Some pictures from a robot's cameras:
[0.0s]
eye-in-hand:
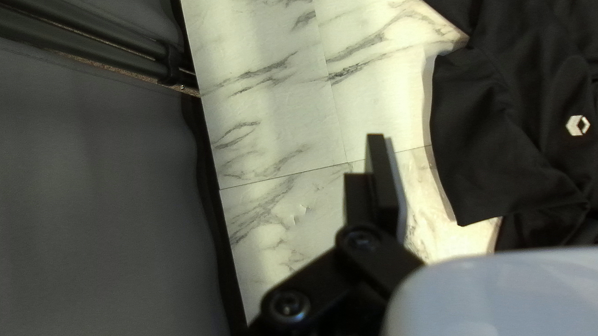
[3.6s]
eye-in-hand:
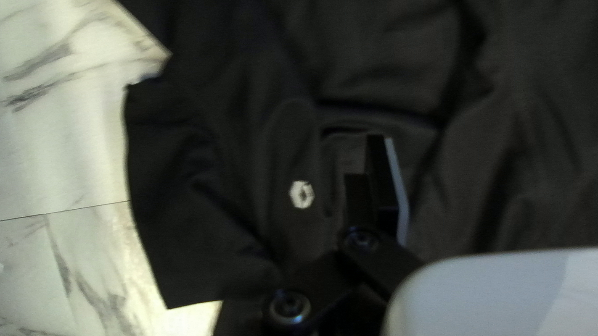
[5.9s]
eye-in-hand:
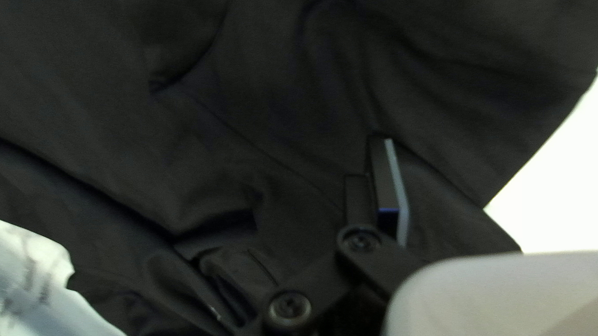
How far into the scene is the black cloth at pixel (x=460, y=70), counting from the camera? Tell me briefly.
It's 19.9cm away.
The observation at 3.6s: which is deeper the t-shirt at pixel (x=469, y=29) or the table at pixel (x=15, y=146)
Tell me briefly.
The table is the more distant one.
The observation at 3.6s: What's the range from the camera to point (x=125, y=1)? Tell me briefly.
Maybe 34.3cm.
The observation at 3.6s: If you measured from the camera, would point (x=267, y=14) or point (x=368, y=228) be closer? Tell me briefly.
Going with point (x=368, y=228).
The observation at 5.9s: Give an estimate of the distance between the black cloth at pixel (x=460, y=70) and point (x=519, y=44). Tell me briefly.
About 2.6cm apart.
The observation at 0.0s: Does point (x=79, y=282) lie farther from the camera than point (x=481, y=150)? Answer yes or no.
no
